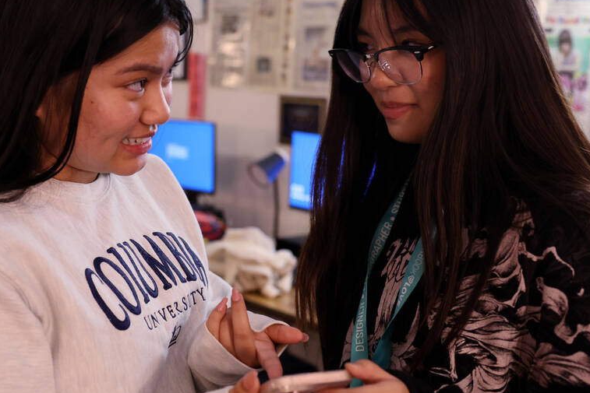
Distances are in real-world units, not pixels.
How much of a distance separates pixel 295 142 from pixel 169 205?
1900mm

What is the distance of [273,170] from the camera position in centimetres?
317

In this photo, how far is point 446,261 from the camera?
0.96 meters

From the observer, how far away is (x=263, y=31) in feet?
11.8

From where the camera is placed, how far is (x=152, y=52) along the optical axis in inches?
37.7

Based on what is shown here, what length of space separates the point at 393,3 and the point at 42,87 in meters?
0.51

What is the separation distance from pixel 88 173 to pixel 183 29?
255 mm

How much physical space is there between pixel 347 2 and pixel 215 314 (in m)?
0.53

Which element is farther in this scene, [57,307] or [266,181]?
[266,181]

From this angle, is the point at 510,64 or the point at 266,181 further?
the point at 266,181

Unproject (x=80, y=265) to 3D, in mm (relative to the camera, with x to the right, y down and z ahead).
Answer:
(-282, 91, 949)

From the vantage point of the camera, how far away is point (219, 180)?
391 centimetres

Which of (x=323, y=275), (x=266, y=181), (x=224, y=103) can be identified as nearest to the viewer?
(x=323, y=275)

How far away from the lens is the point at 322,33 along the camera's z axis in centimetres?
330

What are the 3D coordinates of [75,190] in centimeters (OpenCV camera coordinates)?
(-31, -1, 103)

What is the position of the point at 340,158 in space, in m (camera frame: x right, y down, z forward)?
(0.08, -0.07, 1.32)

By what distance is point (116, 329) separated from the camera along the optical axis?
94cm

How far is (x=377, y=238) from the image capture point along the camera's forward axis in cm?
117

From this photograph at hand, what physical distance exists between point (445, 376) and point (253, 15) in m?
2.97

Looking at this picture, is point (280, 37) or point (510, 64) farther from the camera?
point (280, 37)

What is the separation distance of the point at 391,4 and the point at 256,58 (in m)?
2.64

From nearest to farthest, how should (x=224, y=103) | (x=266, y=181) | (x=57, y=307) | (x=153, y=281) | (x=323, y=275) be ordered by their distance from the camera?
(x=57, y=307) → (x=153, y=281) → (x=323, y=275) → (x=266, y=181) → (x=224, y=103)

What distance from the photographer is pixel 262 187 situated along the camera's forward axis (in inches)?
144
